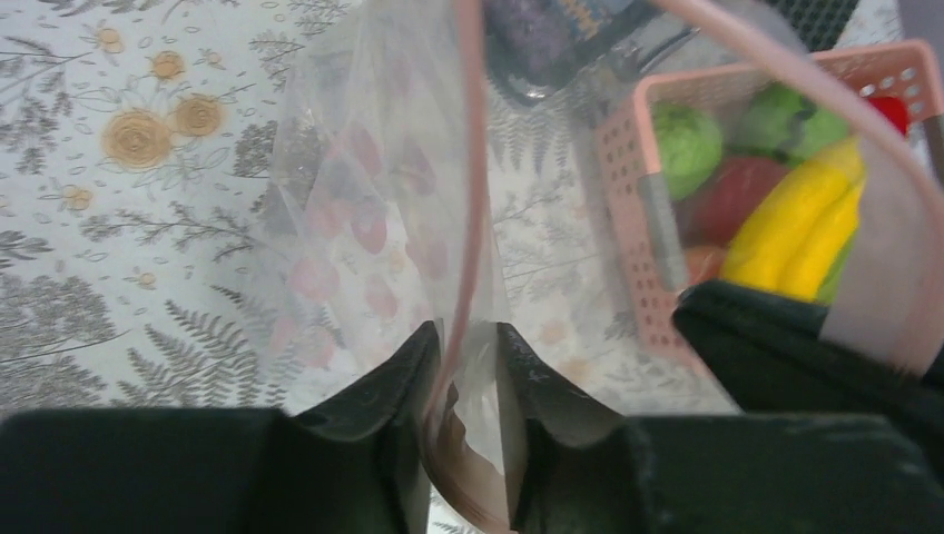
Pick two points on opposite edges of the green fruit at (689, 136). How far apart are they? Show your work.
Actual span ≈ 6.0 cm
Edge pixels: (683, 106), (699, 185)
Span in the image = √((699 − 683)² + (185 − 106)²) = 81 px
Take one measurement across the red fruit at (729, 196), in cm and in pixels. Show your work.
Actual span ≈ 7.2 cm
Edge pixels: (698, 234), (762, 158)
Span in the image = √((762 − 698)² + (234 − 158)²) = 99 px
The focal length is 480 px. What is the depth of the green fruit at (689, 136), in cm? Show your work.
Distance from the camera = focal length × actual span ÷ span in the image = 480 × 6.0 ÷ 81 = 35.6 cm
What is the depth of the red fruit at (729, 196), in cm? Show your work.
Distance from the camera = focal length × actual span ÷ span in the image = 480 × 7.2 ÷ 99 = 34.9 cm
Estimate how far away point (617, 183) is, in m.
0.372
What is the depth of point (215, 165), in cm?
32.7
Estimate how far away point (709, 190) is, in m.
0.358
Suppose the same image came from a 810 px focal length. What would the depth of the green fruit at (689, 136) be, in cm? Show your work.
Distance from the camera = focal length × actual span ÷ span in the image = 810 × 6.0 ÷ 81 = 60.0 cm
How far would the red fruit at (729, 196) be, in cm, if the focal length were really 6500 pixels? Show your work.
Distance from the camera = focal length × actual span ÷ span in the image = 6500 × 7.2 ÷ 99 = 472.7 cm
